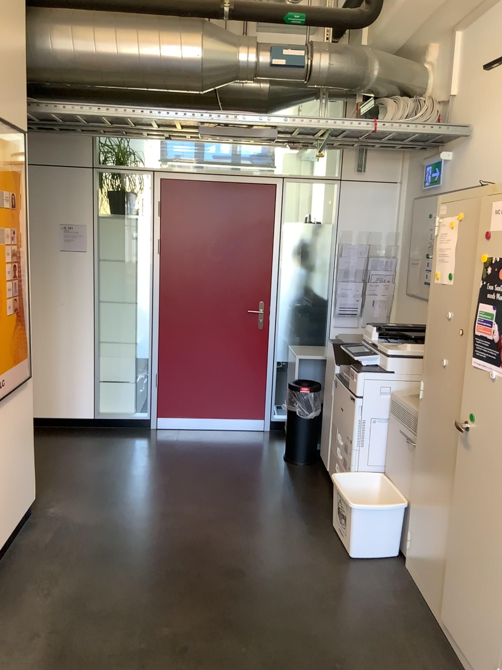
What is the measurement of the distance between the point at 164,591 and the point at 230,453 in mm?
1796

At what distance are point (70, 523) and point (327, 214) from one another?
3011 millimetres

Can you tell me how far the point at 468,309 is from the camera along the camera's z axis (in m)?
2.34

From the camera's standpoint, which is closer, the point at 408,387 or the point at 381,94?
the point at 408,387

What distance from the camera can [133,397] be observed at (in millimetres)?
4867

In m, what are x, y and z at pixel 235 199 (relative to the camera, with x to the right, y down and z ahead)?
(-0.12, -1.05, 4.57)

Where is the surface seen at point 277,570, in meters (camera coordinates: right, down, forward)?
(0.14, 1.22, 2.81)

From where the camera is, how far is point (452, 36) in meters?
3.70

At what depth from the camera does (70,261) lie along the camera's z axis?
4.56 meters

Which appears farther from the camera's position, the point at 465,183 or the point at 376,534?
the point at 465,183

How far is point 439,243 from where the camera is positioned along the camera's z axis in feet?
7.95

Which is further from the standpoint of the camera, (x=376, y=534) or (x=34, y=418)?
(x=34, y=418)

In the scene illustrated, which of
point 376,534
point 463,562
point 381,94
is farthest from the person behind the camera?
point 381,94

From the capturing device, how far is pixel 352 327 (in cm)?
461

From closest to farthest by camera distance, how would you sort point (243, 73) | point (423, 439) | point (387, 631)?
1. point (387, 631)
2. point (423, 439)
3. point (243, 73)

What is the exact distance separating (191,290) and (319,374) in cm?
126

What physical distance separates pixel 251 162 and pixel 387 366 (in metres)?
2.14

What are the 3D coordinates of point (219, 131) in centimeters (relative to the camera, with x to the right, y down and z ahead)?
(-19, -124, 352)

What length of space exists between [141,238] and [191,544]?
8.53 feet

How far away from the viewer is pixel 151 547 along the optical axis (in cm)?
297

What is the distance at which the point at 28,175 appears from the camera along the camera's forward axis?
14.6 ft

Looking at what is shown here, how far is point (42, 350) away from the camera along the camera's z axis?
4.68 metres

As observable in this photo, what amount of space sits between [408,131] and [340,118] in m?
0.49
